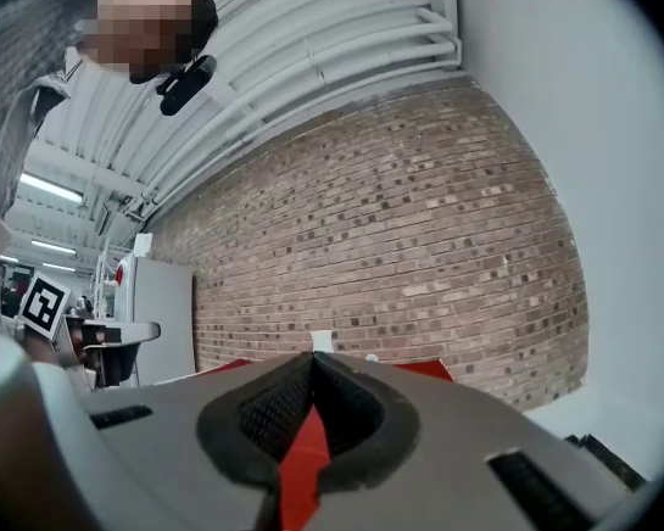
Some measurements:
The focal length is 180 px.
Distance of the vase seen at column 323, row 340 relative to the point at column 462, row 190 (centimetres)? 99 cm
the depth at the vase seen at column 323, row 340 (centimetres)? 63 cm
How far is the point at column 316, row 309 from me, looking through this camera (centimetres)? 100 cm
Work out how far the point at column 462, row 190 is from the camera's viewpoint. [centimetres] 83 cm
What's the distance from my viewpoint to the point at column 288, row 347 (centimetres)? 101 cm
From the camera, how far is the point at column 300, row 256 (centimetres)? 108 cm
